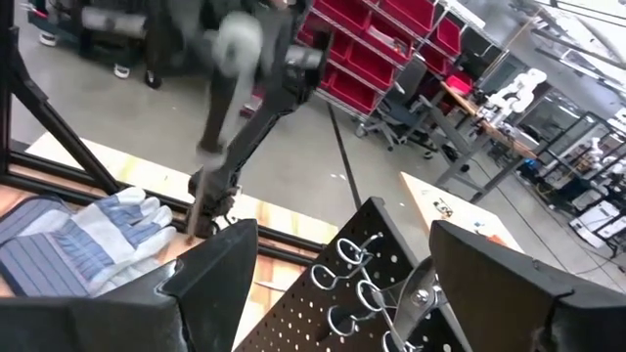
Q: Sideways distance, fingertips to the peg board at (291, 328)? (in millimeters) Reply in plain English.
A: The off-center distance of the peg board at (291, 328) from the gripper centerline is 37 millimeters left.
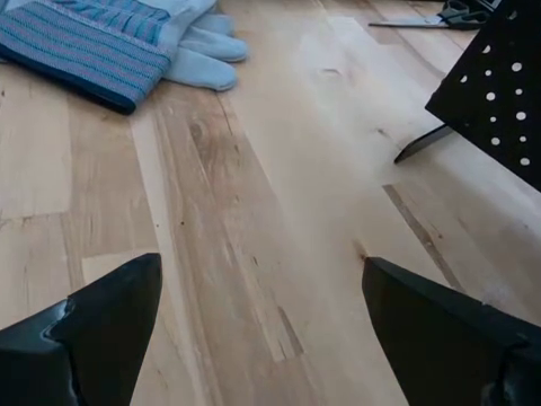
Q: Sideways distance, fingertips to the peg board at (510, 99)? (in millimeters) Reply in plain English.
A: The off-center distance of the peg board at (510, 99) from the gripper centerline is 203 millimeters right.
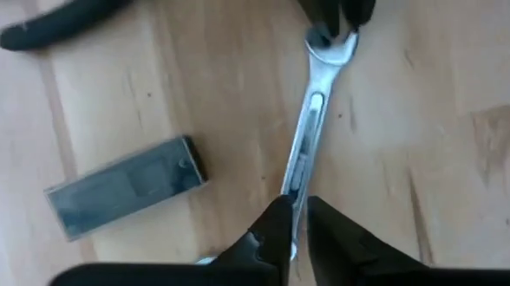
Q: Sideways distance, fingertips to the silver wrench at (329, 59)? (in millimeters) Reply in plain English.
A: The off-center distance of the silver wrench at (329, 59) from the gripper centerline is 14 millimeters right.
